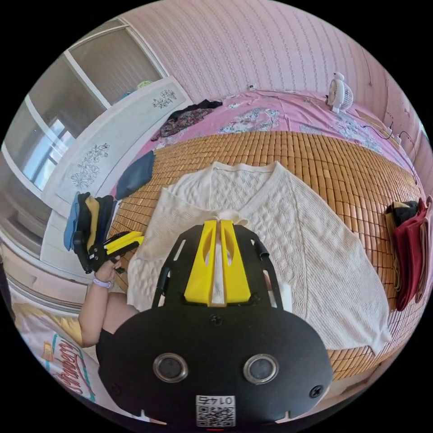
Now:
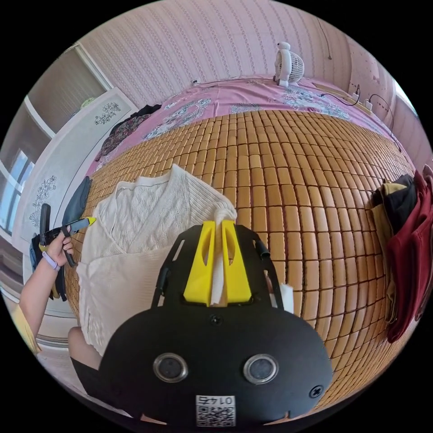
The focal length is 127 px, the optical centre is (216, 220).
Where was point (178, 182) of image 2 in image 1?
[281, 175]
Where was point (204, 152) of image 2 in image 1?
[292, 158]
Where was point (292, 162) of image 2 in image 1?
[346, 179]
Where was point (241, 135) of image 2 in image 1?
[315, 152]
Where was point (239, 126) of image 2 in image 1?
[311, 145]
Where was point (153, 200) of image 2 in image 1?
[258, 183]
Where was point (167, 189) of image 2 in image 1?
[272, 177]
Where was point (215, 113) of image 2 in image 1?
[289, 128]
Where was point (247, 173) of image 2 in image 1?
[323, 180]
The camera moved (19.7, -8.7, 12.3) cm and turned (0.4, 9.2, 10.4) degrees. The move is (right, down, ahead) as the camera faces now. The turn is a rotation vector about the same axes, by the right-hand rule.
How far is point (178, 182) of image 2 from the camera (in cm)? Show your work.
Same point in image 1: (281, 175)
Lens distortion: too large to triangulate
Depth by eye ≈ 26.0 cm
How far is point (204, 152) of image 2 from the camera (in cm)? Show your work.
Same point in image 1: (292, 158)
Lens distortion: too large to triangulate
Depth by eye ≈ 29.3 cm
